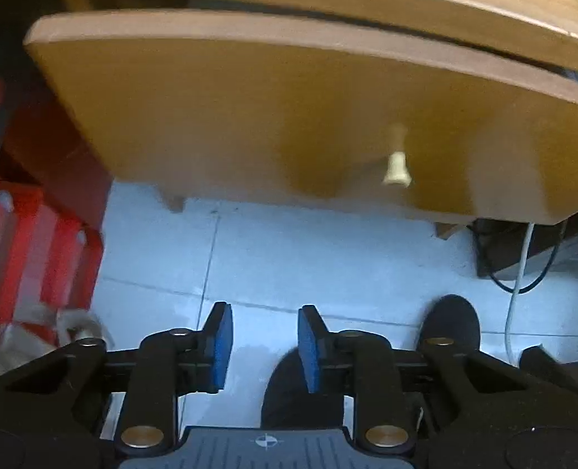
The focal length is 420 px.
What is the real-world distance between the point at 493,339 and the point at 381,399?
56.6cm

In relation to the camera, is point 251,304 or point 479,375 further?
point 251,304

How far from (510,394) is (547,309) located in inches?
24.77

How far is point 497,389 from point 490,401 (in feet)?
0.05

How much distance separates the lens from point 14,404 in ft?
0.20

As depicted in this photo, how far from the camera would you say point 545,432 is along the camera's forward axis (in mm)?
56

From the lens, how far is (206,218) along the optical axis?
56.9 centimetres

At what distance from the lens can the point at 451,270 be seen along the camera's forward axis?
1.872ft

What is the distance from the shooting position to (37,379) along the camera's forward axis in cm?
7.5

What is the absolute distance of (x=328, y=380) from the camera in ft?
0.32

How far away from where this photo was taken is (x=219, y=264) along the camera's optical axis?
55.4 cm

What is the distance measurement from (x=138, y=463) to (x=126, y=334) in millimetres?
516

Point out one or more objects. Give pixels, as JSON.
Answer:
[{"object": "drawer", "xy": [318, 119]}]

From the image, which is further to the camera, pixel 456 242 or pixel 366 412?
pixel 456 242

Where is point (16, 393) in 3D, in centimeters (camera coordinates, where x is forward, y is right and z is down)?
(6.3, -5.1, 3.1)

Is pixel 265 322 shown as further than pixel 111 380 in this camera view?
Yes

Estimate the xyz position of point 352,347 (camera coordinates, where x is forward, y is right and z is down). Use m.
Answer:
(0.100, 0.016, 0.028)

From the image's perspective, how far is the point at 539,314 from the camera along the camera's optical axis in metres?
0.56
